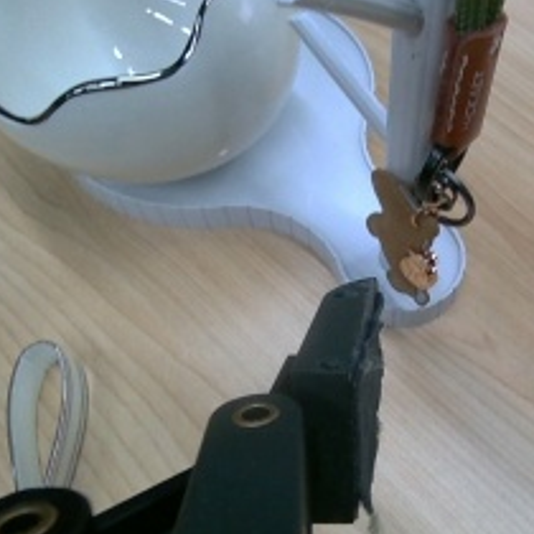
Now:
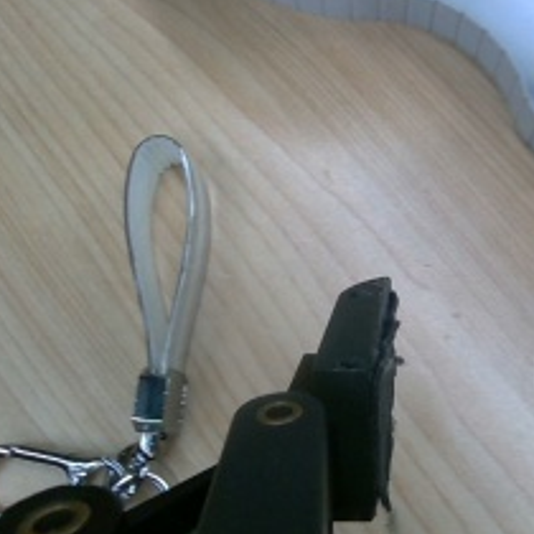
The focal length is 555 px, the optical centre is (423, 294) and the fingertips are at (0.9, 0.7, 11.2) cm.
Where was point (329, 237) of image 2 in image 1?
[188, 406]
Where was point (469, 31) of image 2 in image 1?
[299, 229]
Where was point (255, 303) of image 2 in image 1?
[124, 471]
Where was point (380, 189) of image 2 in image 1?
[231, 360]
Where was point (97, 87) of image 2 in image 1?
out of view
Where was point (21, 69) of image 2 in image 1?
out of view
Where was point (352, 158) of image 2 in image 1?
[208, 338]
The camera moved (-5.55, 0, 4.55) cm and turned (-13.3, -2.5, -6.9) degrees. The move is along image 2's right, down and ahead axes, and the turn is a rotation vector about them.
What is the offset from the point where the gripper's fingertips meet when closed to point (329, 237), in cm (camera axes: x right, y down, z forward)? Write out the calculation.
In image 1: (188, 406)
Lens distortion: small
Without the rotation = (188, 406) rotated by (13.3, 2.5, 6.9) degrees = (215, 249)
Parallax in x = 215 - 329 = -114 px
Pixels from centre = 215 - 423 = -208 px
Depth = (focal length · move right - pixels from centre · move ahead) / parallax = (555 · (-5.55) - (-208) · 4.55) / (-114) = (-3080.25 - (-946.4)) / (-114) = -2133.85 / (-114) = 18.7 cm
Right of the camera = (x - centre x) · depth / focal length = (329 - 423) · 18.7 / 555 = -3.2 cm
Down from the camera = (y - centre y) · depth / focal length = (237 - 294) · 18.7 / 555 = -1.9 cm
Offset = (right, down, depth) - fingertips = (-3.2, -1.9, 18.7) - (0.9, 0.7, 11.2) = (-4.1, -2.6, 7.5) cm
Between the fingers? no
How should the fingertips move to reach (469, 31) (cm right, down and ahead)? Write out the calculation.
In image 1: (299, 229)
Lens distortion: small
Without the rotation = (299, 229) rotated by (13.3, 2.5, 6.9) degrees = (335, 80)
Parallax in x = 335 - 469 = -134 px
Pixels from centre = 335 - 423 = -88 px
Depth = (focal length · move right - pixels from centre · move ahead) / parallax = (555 · (-5.55) - (-88) · 4.55) / (-134) = (-3080.25 - (-400.4)) / (-134) = -2679.85 / (-134) = 20.0 cm
Right of the camera = (x - centre x) · depth / focal length = (469 - 423) · 20.0 / 555 = 1.7 cm
Down from the camera = (y - centre y) · depth / focal length = (31 - 294) · 20.0 / 555 = -9.5 cm
Offset = (right, down, depth) - fingertips = (1.7, -9.5, 20.0) - (0.9, 0.7, 11.2) = (0.8, -10.2, 8.8) cm
Between the fingers? no
